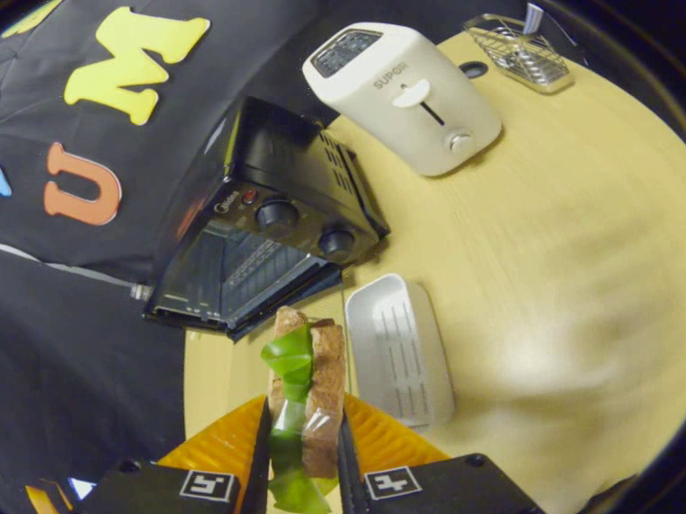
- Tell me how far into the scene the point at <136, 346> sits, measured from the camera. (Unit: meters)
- The point at <136, 346> has a depth from the camera of 0.876 m.
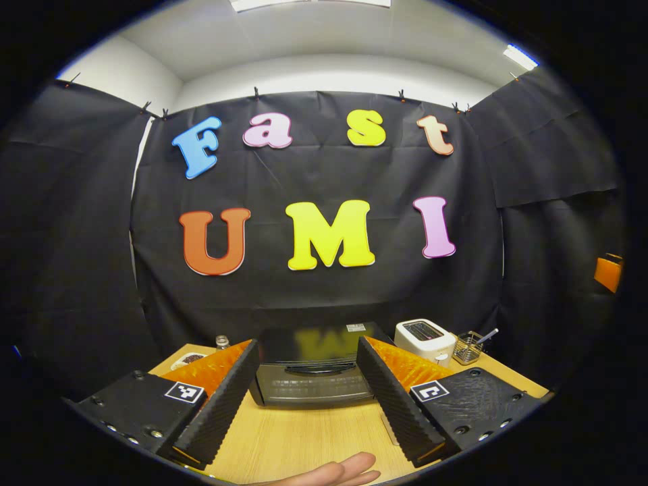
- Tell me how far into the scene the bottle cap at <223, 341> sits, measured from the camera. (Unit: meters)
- The bottle cap at <223, 341> has a depth from the camera of 0.396 m.
